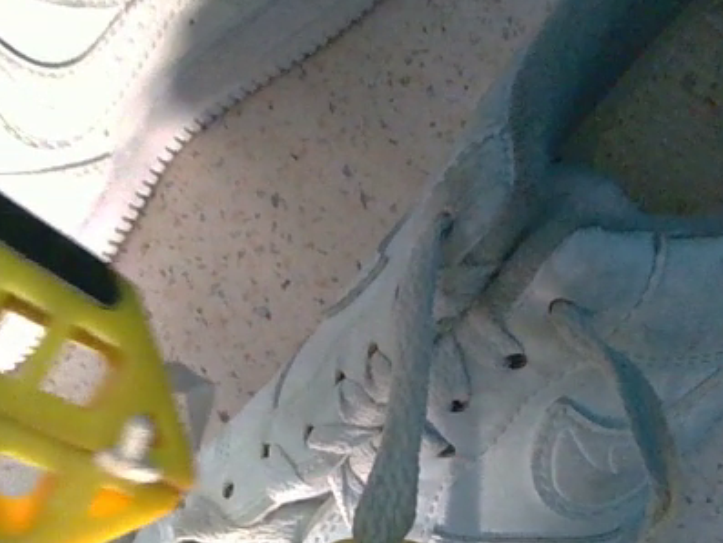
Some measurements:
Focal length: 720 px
The 3D distance between point (403, 170) and point (587, 270) comes to 130 mm.
The 3D distance between point (26, 277) and point (162, 509) comes to 43 mm.
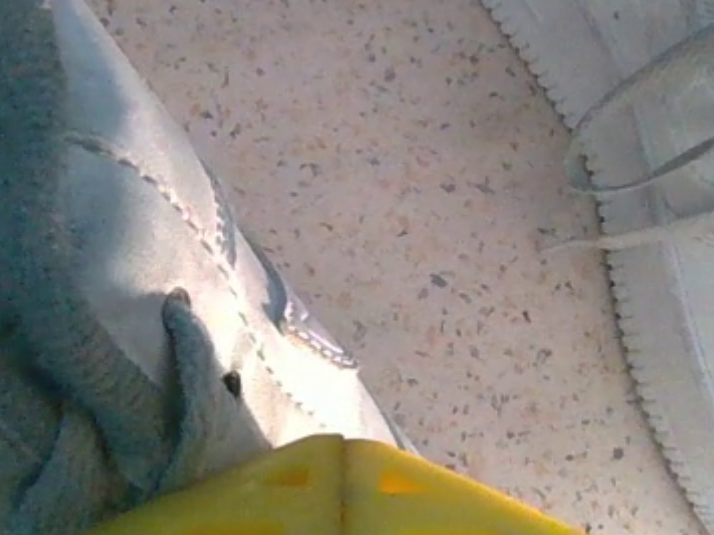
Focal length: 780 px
The 3D distance between point (674, 371) and point (360, 363) comes to 90 mm.
The 3D distance between point (13, 489) and point (115, 7) comes to 144 mm.
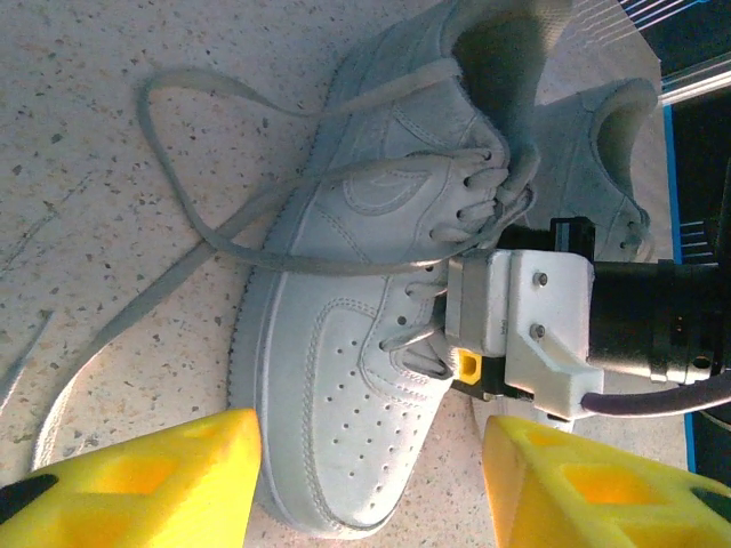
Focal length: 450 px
The 3D distance between point (323, 114) and point (427, 461) comes to 223 mm.
The 3D distance between point (339, 408) and point (440, 457) comes to 145 mm.
